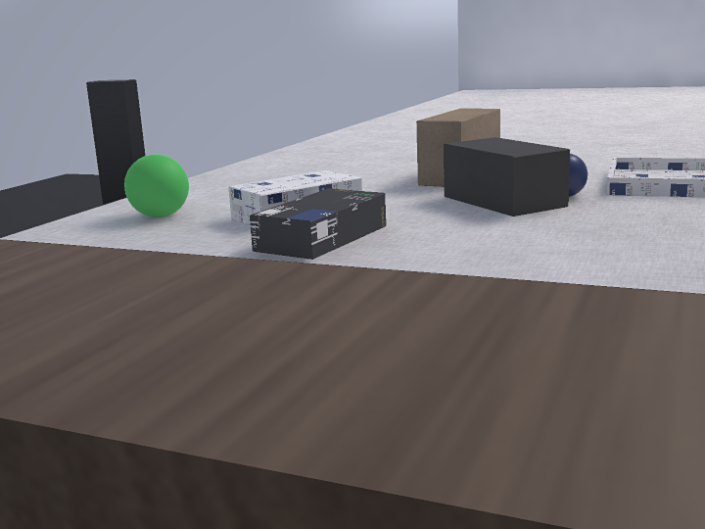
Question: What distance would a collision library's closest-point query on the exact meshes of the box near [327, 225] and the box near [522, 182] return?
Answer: 101 mm.

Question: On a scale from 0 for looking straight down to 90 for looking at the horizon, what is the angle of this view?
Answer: 74°.

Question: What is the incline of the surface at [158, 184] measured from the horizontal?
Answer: 78°.

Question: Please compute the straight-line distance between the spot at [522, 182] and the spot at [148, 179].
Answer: 319 mm.

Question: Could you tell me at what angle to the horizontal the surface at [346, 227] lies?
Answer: 90°.

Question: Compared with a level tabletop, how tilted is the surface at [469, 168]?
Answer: 90°.

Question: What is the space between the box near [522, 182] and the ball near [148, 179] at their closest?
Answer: 235 mm.

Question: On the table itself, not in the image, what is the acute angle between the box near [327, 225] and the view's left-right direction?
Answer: 58°.

